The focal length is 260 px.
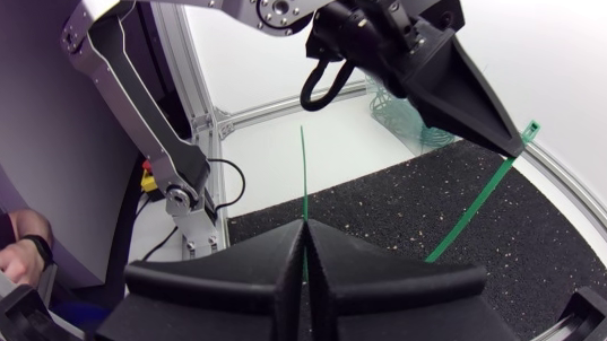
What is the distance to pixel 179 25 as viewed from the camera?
0.498m

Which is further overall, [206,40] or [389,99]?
[206,40]

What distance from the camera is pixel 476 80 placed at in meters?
0.119

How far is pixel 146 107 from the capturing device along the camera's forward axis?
270mm

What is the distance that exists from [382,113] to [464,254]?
1.297 feet

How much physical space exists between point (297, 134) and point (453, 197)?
400 mm

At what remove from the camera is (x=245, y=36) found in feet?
2.005

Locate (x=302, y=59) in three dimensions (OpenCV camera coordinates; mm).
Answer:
(-4, -323, 697)

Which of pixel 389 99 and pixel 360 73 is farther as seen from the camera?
pixel 360 73

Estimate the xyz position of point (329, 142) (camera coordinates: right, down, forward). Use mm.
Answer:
(61, -65, 604)

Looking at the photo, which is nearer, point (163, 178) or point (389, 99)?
point (163, 178)

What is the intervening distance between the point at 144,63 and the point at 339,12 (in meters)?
2.739

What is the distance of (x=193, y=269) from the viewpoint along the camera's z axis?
1.77 inches

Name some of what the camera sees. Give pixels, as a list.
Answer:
- transparent bin (400, 112)

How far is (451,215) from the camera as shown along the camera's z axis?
0.379 m

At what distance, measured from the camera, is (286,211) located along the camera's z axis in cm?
44.8

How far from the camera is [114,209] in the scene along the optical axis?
156.5cm

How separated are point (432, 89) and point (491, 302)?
12.56 inches
